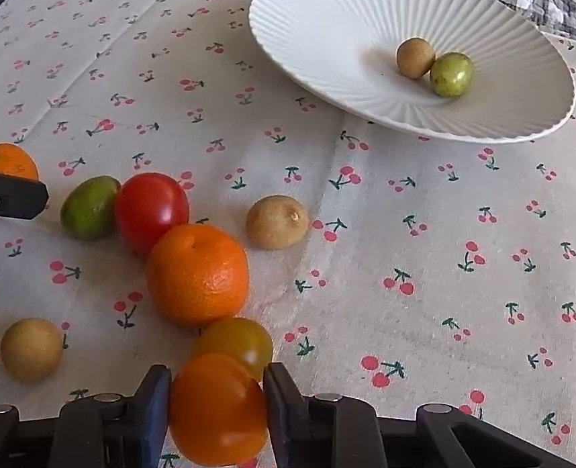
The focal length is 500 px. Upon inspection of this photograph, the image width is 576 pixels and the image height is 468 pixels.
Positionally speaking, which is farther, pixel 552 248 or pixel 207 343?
pixel 552 248

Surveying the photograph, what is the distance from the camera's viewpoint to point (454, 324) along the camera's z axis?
21.2 cm

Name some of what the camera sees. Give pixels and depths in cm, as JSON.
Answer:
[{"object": "orange tomato", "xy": [217, 409], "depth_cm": 12.6}, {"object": "green fruit", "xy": [89, 208], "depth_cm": 22.8}, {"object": "red tomato", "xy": [152, 211], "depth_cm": 21.8}, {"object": "yellow-green tomato", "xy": [235, 339], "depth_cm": 18.3}]

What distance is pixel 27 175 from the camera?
0.698 feet

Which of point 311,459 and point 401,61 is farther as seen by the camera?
point 401,61

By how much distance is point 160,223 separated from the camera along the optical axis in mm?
218

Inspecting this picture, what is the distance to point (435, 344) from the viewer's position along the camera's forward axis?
0.206 meters

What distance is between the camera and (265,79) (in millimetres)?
324

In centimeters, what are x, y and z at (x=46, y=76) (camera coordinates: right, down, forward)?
(-17.9, -12.3, 33.5)

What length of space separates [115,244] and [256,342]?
98mm

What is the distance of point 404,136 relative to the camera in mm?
294

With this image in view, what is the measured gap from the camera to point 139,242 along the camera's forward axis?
0.718 feet

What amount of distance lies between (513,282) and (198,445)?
17.3cm

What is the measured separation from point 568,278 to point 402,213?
95mm

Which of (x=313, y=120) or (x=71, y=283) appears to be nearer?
(x=71, y=283)

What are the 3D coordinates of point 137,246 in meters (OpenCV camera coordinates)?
(-0.068, 0.005, 0.220)

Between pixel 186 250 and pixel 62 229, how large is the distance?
0.093 m

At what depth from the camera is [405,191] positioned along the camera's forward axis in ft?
0.868
